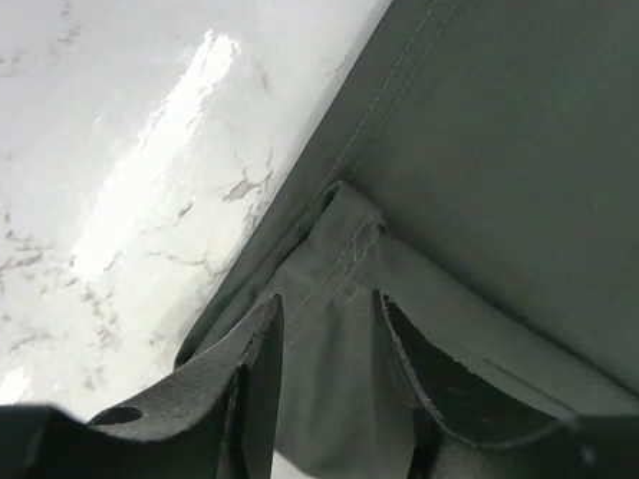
Could you tell me how far apart point (530, 261) and point (168, 135) really are?
(A) 14.3 cm (B) 22.9 cm (C) 36.7 cm (D) 58.8 cm
-> (A)
Could you tell me how far apart point (381, 155) and point (530, 114) really are?
(A) 3.4 cm (B) 5.5 cm (C) 2.1 cm
-> (B)
Could you tell me how far apart point (23, 184) and point (36, 340) really are?
(A) 3.7 cm (B) 6.3 cm
-> (B)
Find the distance between point (530, 114) and the camera.
(A) 13.8 cm (B) 19.9 cm
-> (B)
How far is point (168, 135) from where the picture was taken?
(A) 11.5 cm (B) 19.7 cm
-> (B)
Tell me the distance from the viewpoint to point (23, 184).
(A) 92.0 cm (B) 43.0 cm (C) 196.8 cm (D) 20.1 cm
-> (D)
How much distance separates the camera from point (417, 304)?
(A) 10.5 cm (B) 22.0 cm
-> (B)
